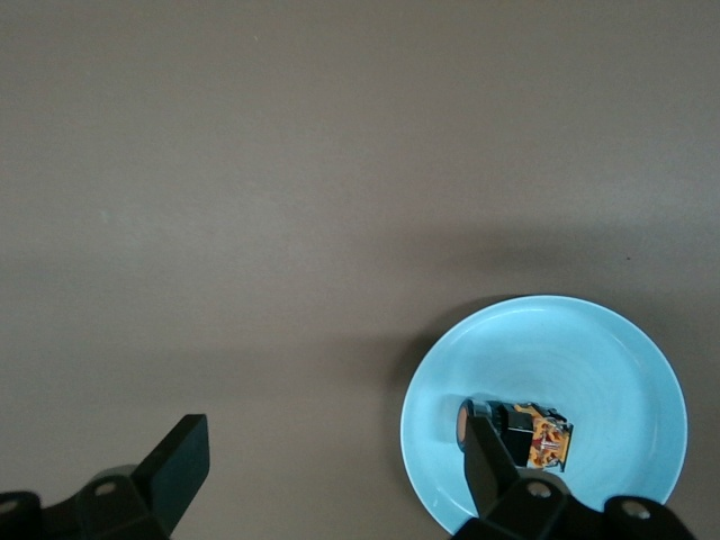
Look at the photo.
[INFO] camera-to-point (568, 212) distance (inches): 11.5
[INFO] point (407, 438) camera distance (inches): 11.7
[INFO] measured depth of point (297, 477) (inches): 12.6
[INFO] lens-to-point (563, 321) distance (inches): 11.3
[INFO] point (78, 169) z-depth (inches): 12.2
[INFO] point (370, 261) depth (from camera) (inches): 11.9
[INFO] depth reading for point (176, 182) (inches): 12.0
